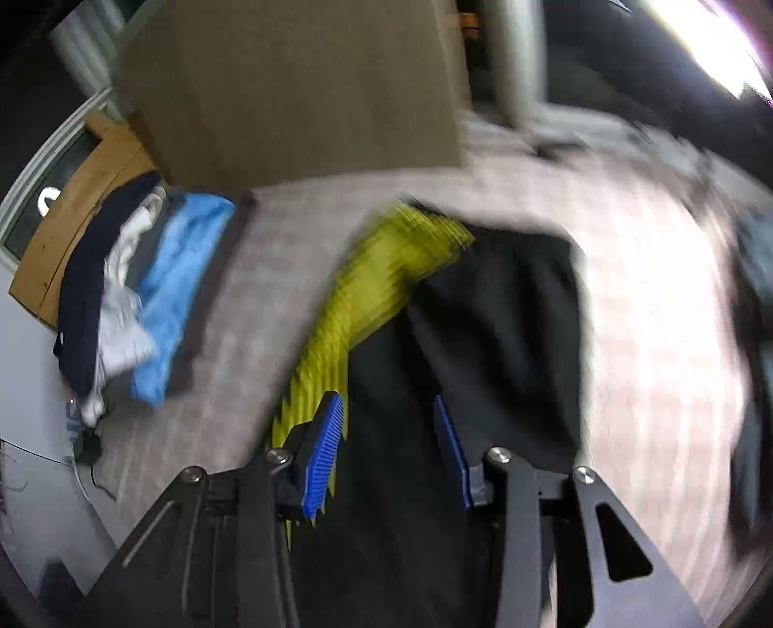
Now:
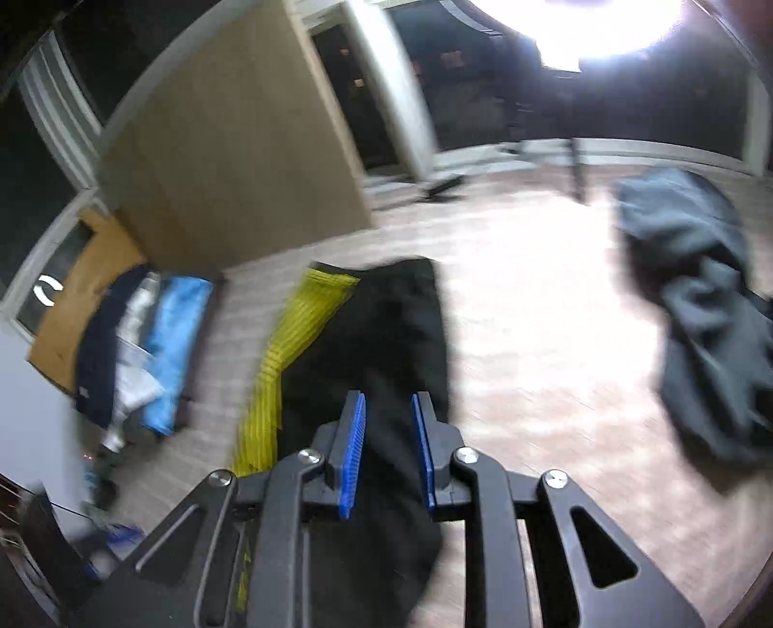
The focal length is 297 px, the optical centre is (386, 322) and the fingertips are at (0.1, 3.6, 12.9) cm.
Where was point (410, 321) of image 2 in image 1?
[546, 310]
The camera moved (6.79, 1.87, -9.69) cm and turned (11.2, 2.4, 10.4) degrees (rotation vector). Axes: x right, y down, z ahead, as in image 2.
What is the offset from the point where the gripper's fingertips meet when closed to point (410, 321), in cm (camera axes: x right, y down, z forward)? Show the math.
In image 1: (546, 310)
Lens distortion: significant, but it mostly cancels in the depth
Corrected for the turn = (546, 310) rotated by (-11.2, -2.4, -10.4) degrees = (531, 340)
Disparity in x = 531 − 410 = 121 px
Pixels from centre = 531 − 386 = 145 px
Depth = (focal length × move right − pixels from centre × move ahead) / disparity = (297 × 6.79 − 145 × (-9.69)) / 121 = (2016.63 − (-1405.05)) / 121 = 3421.68 / 121 = 28.3 cm
Right of the camera = (x − centre x) × depth / focal length = (410 − 386) × 28.3 / 297 = 2.3 cm
Down from the camera = (y − centre y) × depth / focal length = (321 − 322) × 28.3 / 297 = -0.1 cm
From the fingertips = (right, down, depth) − fingertips = (2.3, -0.1, 28.3) − (0.1, 3.6, 12.9) = (2.2, -3.7, 15.4) cm
Between the fingers? no
